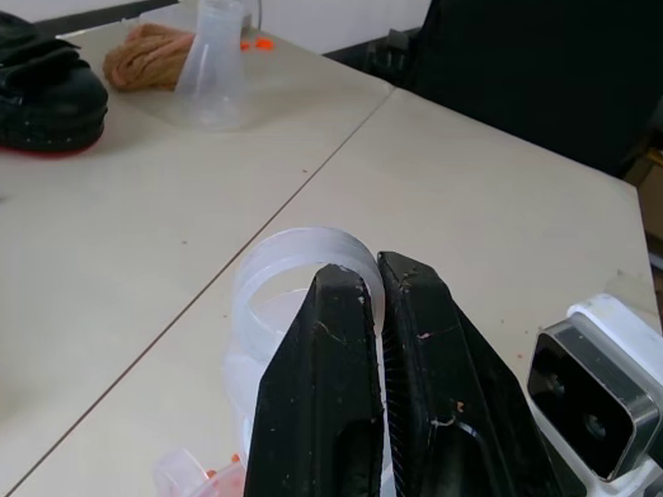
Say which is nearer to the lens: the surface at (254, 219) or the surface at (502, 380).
surface at (502, 380)

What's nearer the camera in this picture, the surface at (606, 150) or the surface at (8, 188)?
surface at (8, 188)

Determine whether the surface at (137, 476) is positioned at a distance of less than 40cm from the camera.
Yes.

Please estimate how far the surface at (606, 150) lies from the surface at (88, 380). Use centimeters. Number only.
81

